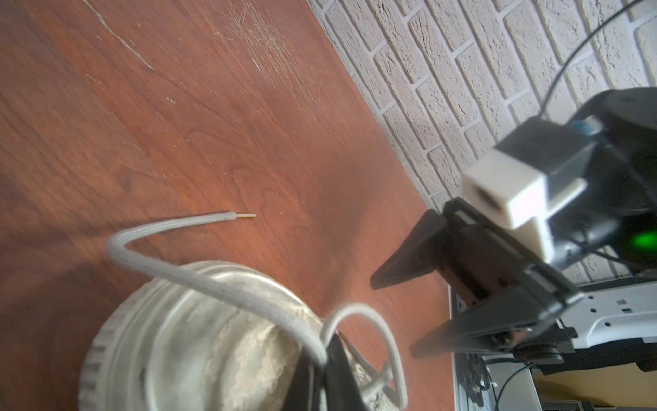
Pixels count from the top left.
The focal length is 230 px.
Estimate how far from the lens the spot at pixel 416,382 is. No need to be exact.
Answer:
28 centimetres.
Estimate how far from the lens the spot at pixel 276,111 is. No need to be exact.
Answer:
27 centimetres.
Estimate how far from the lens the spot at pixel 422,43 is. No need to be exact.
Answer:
50 centimetres.
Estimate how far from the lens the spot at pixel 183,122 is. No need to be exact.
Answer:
18 centimetres.
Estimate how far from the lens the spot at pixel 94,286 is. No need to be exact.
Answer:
11 centimetres.
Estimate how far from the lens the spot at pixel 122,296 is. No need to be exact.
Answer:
12 centimetres.
